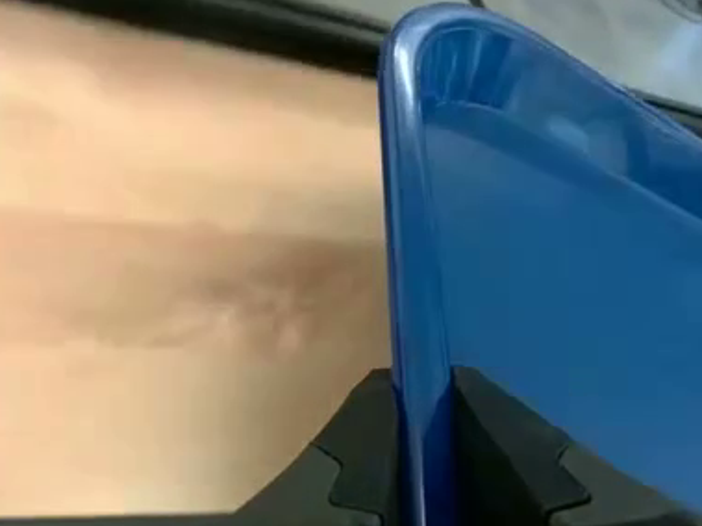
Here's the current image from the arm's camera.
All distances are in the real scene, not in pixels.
- What is the distance between the spot at 150,10 and the spot at 504,147, measured point to point?
- 6.0 inches.
- Who's closer to the camera, the spot at 638,132 or the spot at 150,10?
- The spot at 638,132.
- distance camera the spot at 504,147
- 7.7 inches.
- Is it the spot at 630,141 or the spot at 573,500 that's closer to the camera?
- The spot at 573,500.
- What distance is the spot at 17,484 from the camera at?
- 5.7 inches.
- Estimate the distance that separates the spot at 17,484 and the spot at 697,180.
- 9.4 inches.
